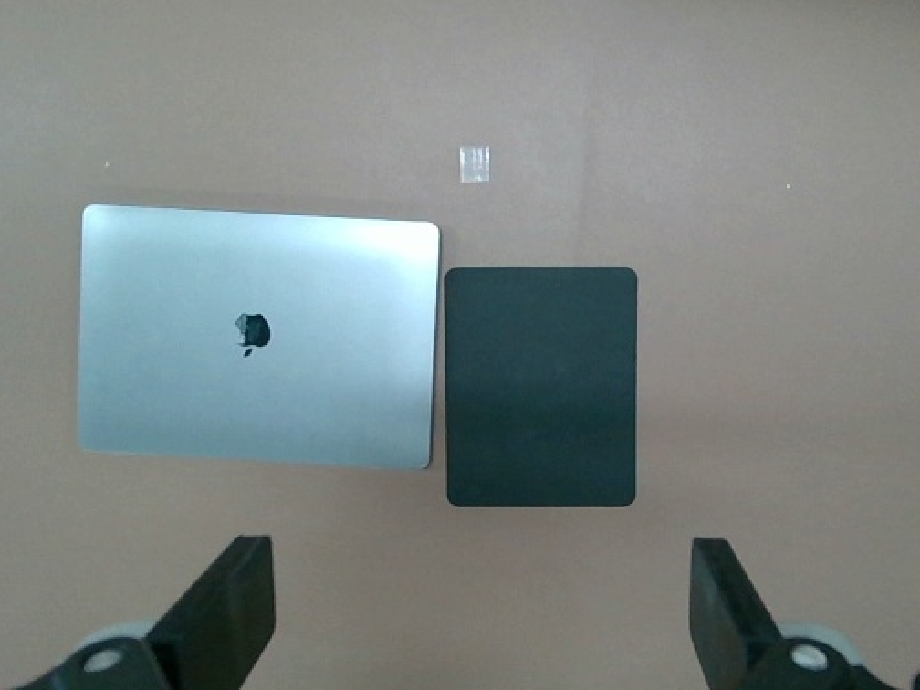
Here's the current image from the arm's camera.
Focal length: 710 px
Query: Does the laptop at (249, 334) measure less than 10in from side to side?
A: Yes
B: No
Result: A
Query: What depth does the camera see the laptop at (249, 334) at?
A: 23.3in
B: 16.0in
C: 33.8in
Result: A
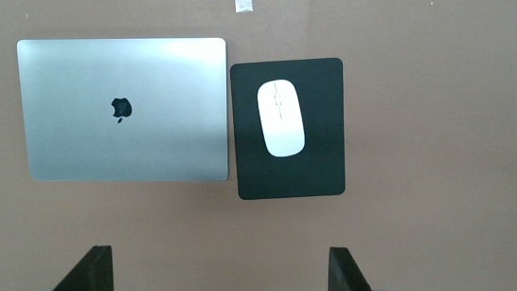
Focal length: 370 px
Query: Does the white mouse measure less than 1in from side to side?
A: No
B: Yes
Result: A
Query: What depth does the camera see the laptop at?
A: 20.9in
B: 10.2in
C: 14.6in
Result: A
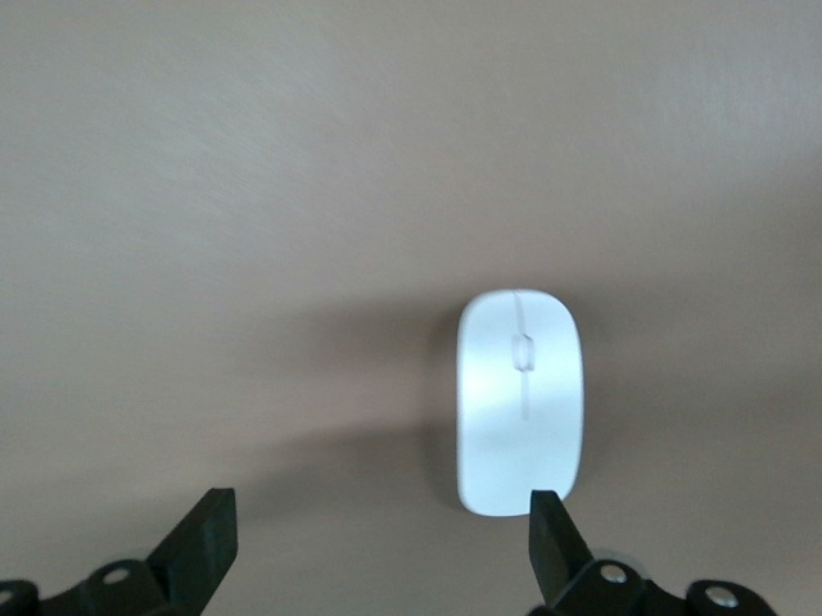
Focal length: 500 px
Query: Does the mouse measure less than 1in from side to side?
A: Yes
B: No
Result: B
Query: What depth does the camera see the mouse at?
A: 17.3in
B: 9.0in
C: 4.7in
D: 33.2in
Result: B
